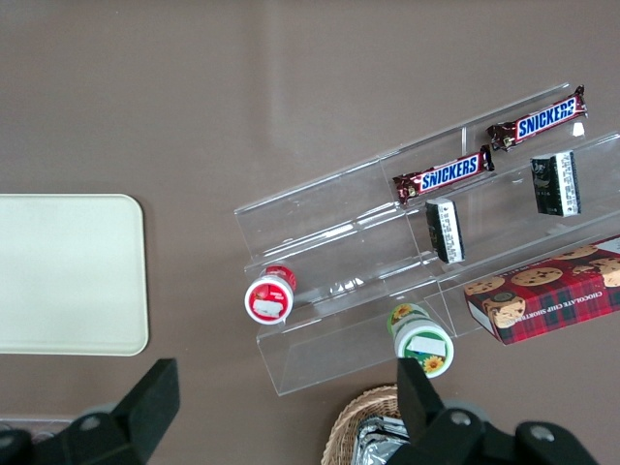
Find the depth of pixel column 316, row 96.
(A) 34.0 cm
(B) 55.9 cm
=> B
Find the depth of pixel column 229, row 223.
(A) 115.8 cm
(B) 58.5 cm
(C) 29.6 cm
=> B
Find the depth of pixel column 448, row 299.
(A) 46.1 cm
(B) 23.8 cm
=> A
